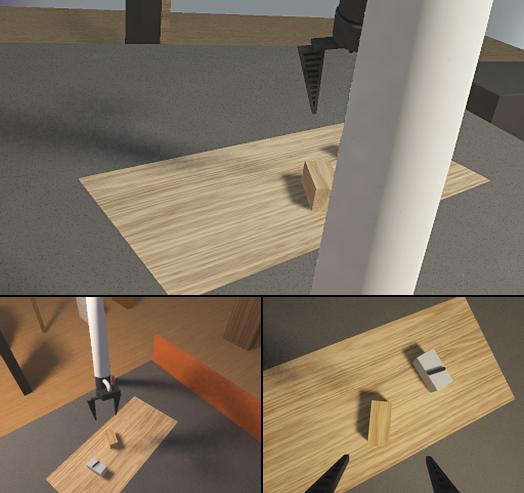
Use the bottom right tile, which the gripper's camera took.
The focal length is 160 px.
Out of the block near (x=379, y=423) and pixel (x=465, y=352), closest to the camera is the block near (x=379, y=423).
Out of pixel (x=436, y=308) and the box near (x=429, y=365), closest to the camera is the box near (x=429, y=365).
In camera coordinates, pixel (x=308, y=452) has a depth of 0.271 metres.
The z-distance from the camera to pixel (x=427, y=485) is 0.293 metres.
